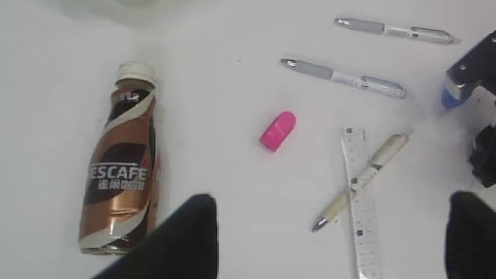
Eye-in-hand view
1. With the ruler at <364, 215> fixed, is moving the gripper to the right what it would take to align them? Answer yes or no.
yes
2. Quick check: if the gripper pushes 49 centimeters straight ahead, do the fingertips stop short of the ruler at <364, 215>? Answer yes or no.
no
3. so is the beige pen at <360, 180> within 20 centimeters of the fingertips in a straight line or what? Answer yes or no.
no
